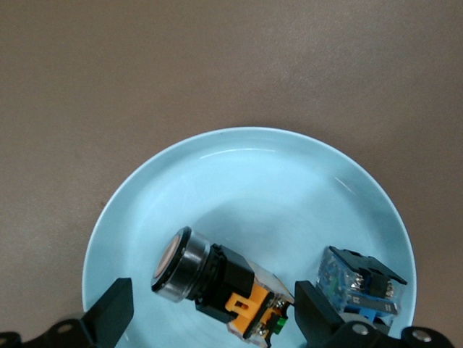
Prompt: How far does the arm still need to advance before the fingertips are even with the light blue plate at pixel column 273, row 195?
Response: 0.7 cm.

Prompt: how far is the light blue plate off the gripper centerline, left or right?
A) 3.4 cm to the right B) 3.4 cm to the left
Response: A

Prompt: Where is the light blue plate vertically relative to where my hand is pointing, in the wrist camera image?
A) 5.1 cm up B) 5.1 cm down
Response: A

